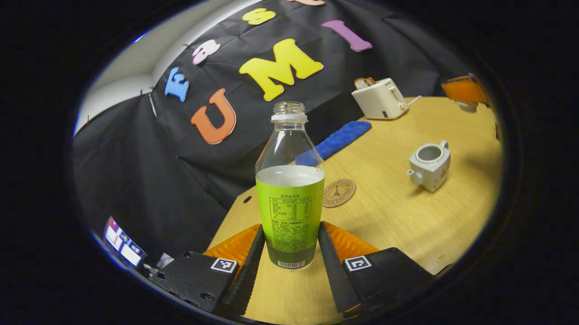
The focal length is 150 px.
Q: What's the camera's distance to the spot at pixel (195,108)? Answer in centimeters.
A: 63.8 cm
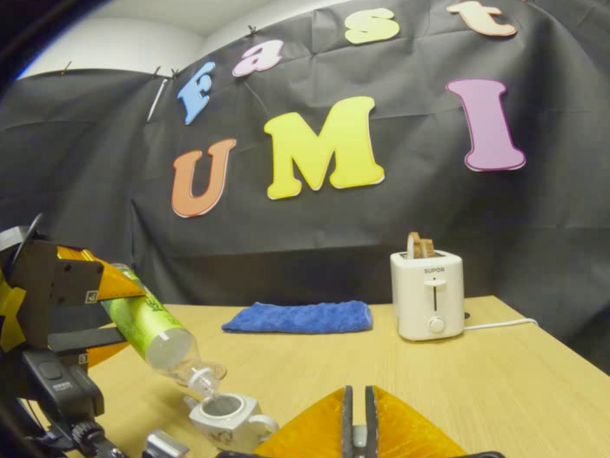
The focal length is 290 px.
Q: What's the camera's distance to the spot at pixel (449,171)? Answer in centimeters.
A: 60.0 cm
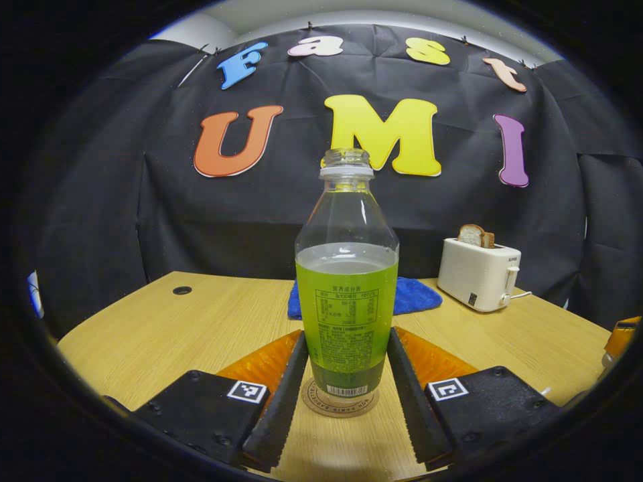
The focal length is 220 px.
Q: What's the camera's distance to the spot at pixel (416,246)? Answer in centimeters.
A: 51.9 cm
